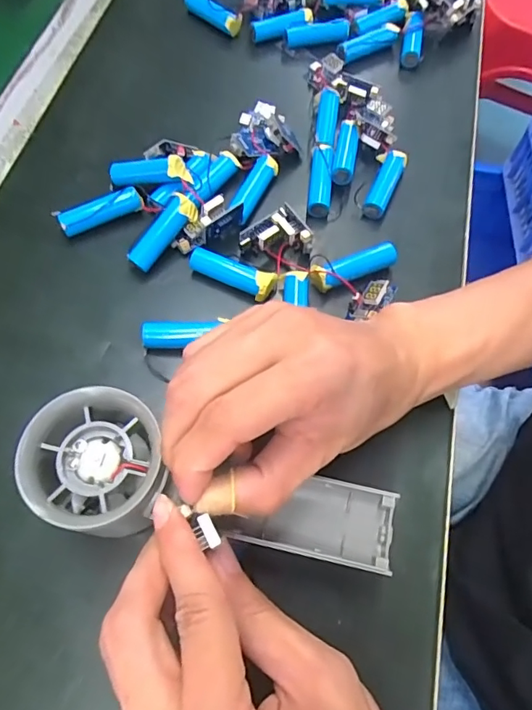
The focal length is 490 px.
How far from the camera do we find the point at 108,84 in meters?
0.376

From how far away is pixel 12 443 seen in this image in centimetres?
25.3

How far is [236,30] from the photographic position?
1.259ft

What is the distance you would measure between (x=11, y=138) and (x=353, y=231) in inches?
9.61

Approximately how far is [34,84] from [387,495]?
0.373 m

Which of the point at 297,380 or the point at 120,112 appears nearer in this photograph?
the point at 297,380

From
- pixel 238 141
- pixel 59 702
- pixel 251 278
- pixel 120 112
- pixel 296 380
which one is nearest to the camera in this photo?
pixel 296 380

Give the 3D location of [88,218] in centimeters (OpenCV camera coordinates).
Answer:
(-10.8, -8.3, 30.1)

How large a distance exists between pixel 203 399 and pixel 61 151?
26.2 centimetres

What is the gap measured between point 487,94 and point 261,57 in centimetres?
114.4

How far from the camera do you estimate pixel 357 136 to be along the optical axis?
1.098 feet

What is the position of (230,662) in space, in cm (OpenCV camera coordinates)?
(-1.1, 9.5, 15.3)

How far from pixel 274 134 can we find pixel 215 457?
0.236m

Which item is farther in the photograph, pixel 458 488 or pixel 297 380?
pixel 458 488

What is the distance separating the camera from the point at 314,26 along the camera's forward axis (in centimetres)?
37.7

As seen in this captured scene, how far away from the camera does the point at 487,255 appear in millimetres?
1000

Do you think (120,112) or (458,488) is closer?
(120,112)

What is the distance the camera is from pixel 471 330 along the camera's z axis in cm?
24.9

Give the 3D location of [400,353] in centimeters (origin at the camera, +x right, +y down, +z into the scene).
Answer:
(6.1, -0.1, 22.2)

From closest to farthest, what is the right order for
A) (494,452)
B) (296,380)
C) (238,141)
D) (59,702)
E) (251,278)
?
(296,380) < (59,702) < (251,278) < (238,141) < (494,452)

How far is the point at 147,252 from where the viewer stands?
0.294 m

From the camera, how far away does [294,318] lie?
0.189m

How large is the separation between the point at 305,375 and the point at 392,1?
1.212ft
